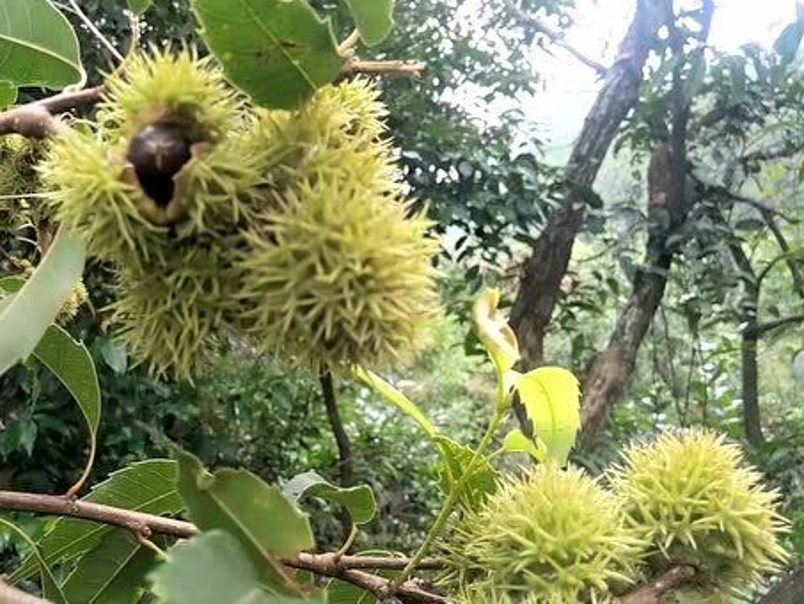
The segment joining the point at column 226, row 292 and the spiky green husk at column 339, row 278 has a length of 3.0 cm.
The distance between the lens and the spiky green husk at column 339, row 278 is 38.0 cm.
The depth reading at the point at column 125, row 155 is 38.1 cm.
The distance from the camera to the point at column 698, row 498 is 45.1 cm.
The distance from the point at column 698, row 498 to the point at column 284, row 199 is 15.9 cm.
